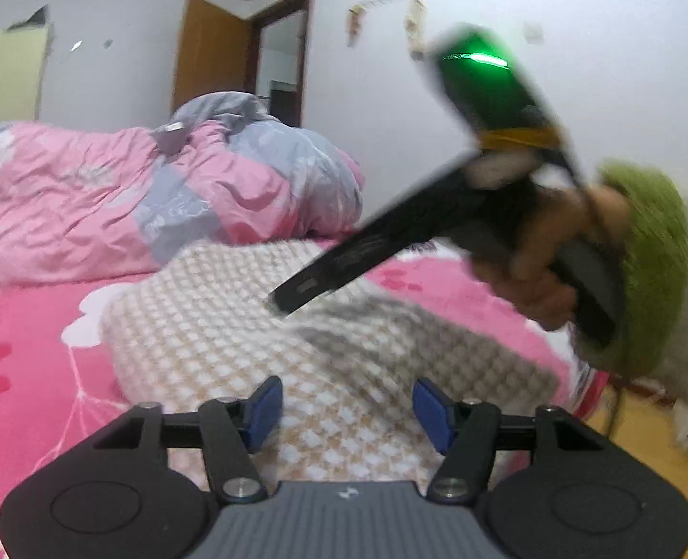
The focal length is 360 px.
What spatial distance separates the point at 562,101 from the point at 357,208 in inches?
40.56

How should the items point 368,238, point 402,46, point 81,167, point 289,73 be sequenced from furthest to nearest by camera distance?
point 289,73
point 402,46
point 81,167
point 368,238

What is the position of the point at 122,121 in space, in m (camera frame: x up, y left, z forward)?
(1.165, 1.590, 2.007)

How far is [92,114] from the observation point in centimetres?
183.5

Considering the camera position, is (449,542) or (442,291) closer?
(449,542)

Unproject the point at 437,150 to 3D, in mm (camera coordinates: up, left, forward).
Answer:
(612, -436, 1563)

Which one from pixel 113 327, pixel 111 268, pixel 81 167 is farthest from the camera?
pixel 81 167

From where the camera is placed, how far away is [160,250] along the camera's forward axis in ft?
1.848

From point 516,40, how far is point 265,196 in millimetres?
1333

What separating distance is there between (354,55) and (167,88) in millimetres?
1437

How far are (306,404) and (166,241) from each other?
52.9 centimetres

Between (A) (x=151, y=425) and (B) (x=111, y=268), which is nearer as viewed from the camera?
(A) (x=151, y=425)

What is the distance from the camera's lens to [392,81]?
164.1 cm

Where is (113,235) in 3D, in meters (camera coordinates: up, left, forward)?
(0.083, 0.403, 0.525)

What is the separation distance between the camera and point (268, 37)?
254.9 cm

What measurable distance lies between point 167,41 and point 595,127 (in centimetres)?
279.4

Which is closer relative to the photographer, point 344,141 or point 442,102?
point 442,102

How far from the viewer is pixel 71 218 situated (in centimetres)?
54.4

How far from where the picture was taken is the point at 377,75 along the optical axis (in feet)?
5.568

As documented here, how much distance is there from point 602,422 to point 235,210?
1273 mm

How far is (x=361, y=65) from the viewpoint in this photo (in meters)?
1.746

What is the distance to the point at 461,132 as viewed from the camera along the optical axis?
145.5 cm

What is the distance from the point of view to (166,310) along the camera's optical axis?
0.744 ft
